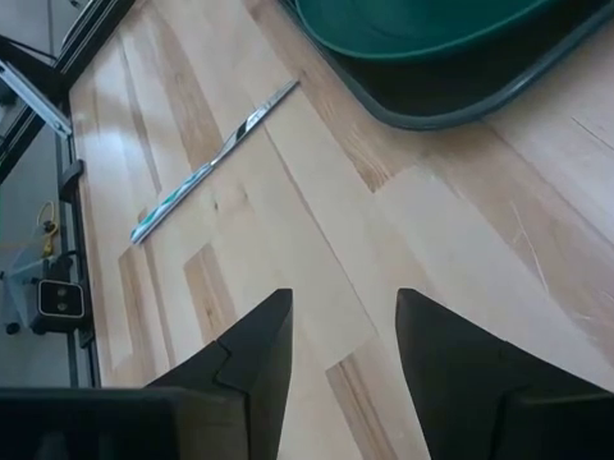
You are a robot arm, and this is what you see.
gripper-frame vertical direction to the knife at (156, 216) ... down
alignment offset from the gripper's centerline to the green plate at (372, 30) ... right by 1.5 in, then up by 3.4 in
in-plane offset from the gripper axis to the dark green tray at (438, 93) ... right by 2.7 in, then up by 1.8 in
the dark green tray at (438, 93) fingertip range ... 7.3 in
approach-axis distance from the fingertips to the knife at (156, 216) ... 11.6 in
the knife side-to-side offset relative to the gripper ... left by 6.2 in
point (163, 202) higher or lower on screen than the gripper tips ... higher
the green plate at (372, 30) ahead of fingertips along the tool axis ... 9.0 in
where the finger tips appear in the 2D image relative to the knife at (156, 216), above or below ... below
